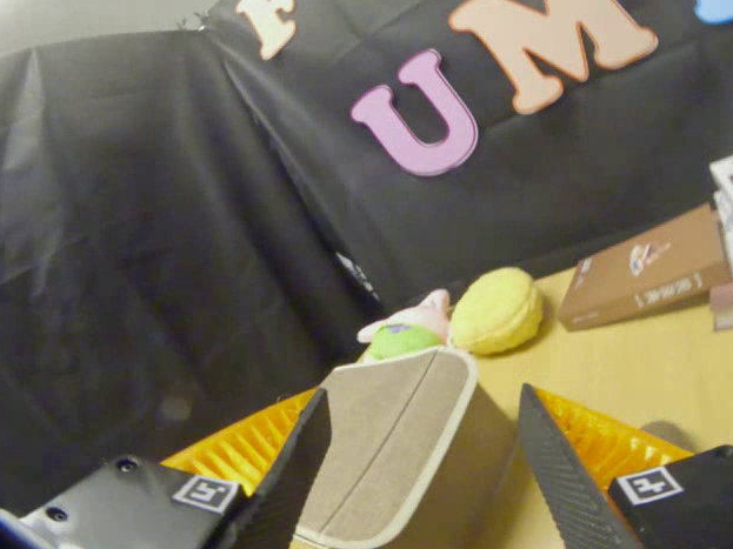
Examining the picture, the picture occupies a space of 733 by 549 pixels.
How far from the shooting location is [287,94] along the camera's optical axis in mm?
1071

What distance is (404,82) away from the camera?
857 millimetres

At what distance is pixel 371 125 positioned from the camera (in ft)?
3.23

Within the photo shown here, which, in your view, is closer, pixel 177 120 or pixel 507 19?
pixel 507 19

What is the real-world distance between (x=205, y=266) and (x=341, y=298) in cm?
42.0

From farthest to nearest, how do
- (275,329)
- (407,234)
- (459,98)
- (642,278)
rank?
(407,234), (275,329), (459,98), (642,278)

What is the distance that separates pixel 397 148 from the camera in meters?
0.98

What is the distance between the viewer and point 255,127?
1.12 metres

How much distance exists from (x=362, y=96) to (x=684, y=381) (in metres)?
1.02

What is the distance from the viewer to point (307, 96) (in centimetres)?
105.0

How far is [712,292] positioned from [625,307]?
0.14m

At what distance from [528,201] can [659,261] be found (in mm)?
447

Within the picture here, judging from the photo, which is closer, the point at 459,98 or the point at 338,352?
the point at 459,98

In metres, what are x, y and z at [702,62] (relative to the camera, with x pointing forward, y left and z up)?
(0.424, -0.650, 0.478)

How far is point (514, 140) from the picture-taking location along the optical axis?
2.588 ft

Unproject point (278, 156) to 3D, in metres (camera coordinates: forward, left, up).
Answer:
(1.150, 0.289, 0.417)

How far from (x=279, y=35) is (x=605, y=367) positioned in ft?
4.22

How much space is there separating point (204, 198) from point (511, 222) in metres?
0.80

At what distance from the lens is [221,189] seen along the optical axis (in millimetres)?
978

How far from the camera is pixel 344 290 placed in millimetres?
1153

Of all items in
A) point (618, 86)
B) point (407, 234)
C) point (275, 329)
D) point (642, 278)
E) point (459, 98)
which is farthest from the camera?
point (407, 234)

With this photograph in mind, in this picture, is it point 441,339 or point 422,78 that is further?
point 422,78

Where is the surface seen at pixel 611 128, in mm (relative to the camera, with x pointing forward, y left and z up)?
(641, -509, 352)
